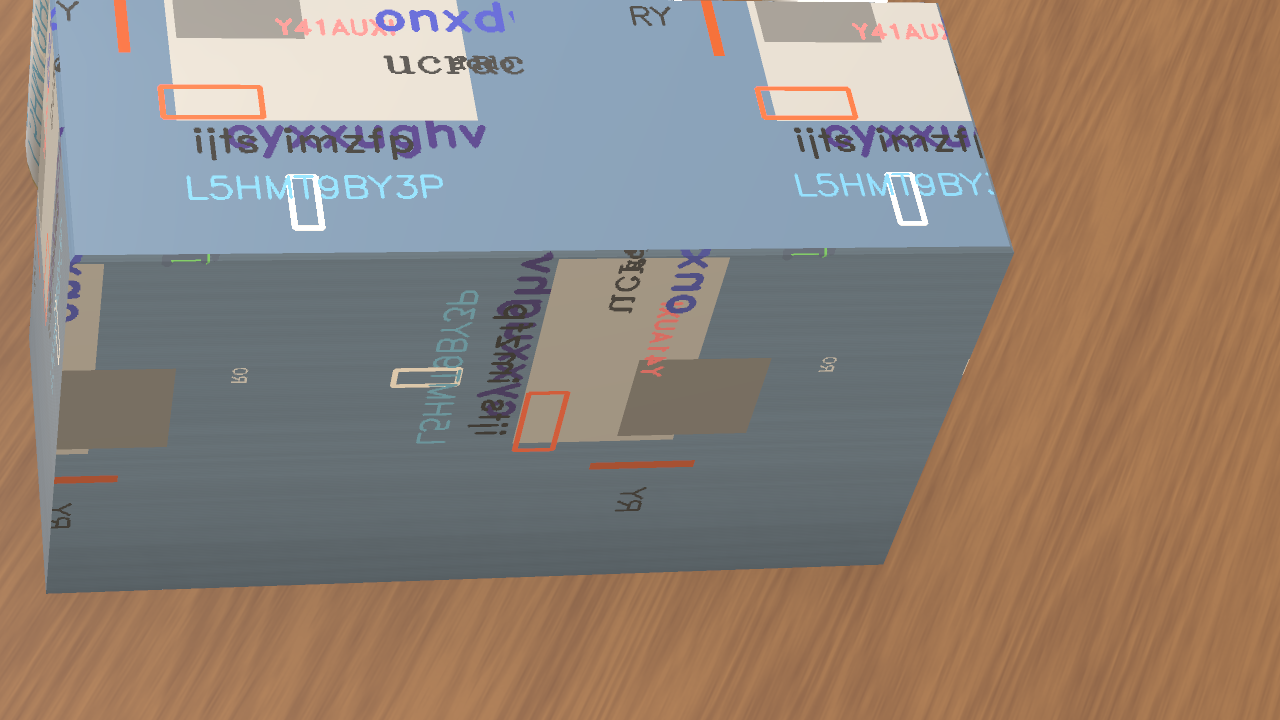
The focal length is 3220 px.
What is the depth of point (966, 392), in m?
0.663
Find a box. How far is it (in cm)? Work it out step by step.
Location: (495, 286)
Edges: (31, 297), (995, 297)
Span in pixels = 995 - 31 = 964 px
Physical span ≈ 17.7 cm
Distance = focal length × physical span / span in pixels = 3220 × 17.7 / 964 = 59.1 cm
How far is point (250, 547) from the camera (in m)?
0.590
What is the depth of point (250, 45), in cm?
55.4
